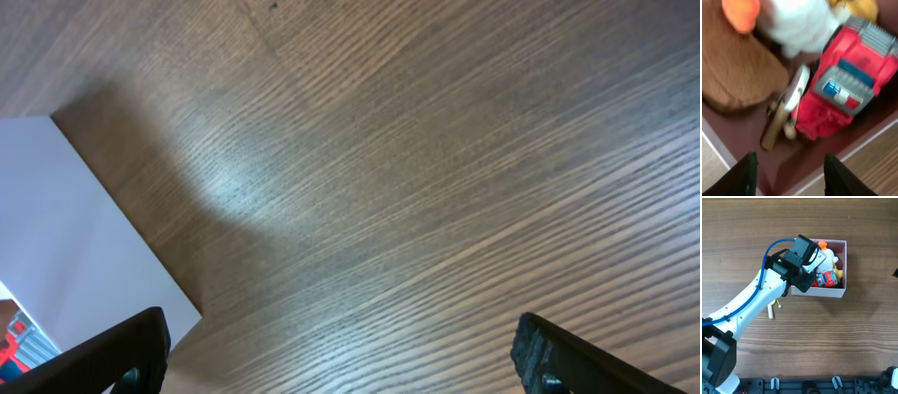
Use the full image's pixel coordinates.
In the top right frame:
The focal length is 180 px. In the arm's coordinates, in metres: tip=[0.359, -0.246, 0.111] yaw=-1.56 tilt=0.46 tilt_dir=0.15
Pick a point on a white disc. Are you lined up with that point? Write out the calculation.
White disc: at (796, 90)
Where the gripper would land: (796, 131)
Gap right in the image: about 0.001 m
Gap up in the image: about 0.041 m
Image right, in the arm's axes = (cos(yaw), sin(yaw)) = (cos(-1.56), sin(-1.56)) = (0.011, -1.000)
Image up, in the arm's axes = (-sin(yaw), cos(yaw)) = (1.000, 0.011)
Move = gap right * image right + gap up * image up = 0.001 * (0.011, -1.000) + 0.041 * (1.000, 0.011) = (0.041, -0.001) m
Goal = tip + move = (0.359, -0.246) + (0.041, -0.001) = (0.400, -0.247) m
Distance to move = sqrt(0.041^2 + (-0.001)^2) = 0.041 m
Lined up (within 0.02 m)? 0.041 >= 0.02, so no
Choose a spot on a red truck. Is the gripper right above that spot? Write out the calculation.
Red truck: at (851, 81)
Where the gripper would land: (796, 131)
Gap right in the image: about 0.041 m
Gap up in the image: about 0.046 m
Image right, in the arm's axes = (cos(yaw), sin(yaw)) = (cos(-1.56), sin(-1.56)) = (0.011, -1.000)
Image up, in the arm's axes = (-sin(yaw), cos(yaw)) = (1.000, 0.011)
Move = gap right * image right + gap up * image up = 0.041 * (0.011, -1.000) + 0.046 * (1.000, 0.011) = (0.046, -0.040) m
Goal = tip + move = (0.359, -0.246) + (0.046, -0.040) = (0.405, -0.286) m
Distance to move = sqrt(0.046^2 + (-0.040)^2) = 0.061 m
Lined up (within 0.02 m)? 0.061 >= 0.02, so no
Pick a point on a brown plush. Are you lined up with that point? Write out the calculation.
Brown plush: at (726, 71)
Where the gripper would land: (796, 131)
Gap right in the image: about -0.051 m
Gap up in the image: about 0.054 m
Image right, in the arm's axes = (cos(yaw), sin(yaw)) = (cos(-1.56), sin(-1.56)) = (0.011, -1.000)
Image up, in the arm's axes = (-sin(yaw), cos(yaw)) = (1.000, 0.011)
Move = gap right * image right + gap up * image up = -0.051 * (0.011, -1.000) + 0.054 * (1.000, 0.011) = (0.053, 0.052) m
Goal = tip + move = (0.359, -0.246) + (0.053, 0.052) = (0.412, -0.194) m
Distance to move = sqrt(0.053^2 + 0.052^2) = 0.074 m
Lined up (within 0.02 m)? 0.074 >= 0.02, so no
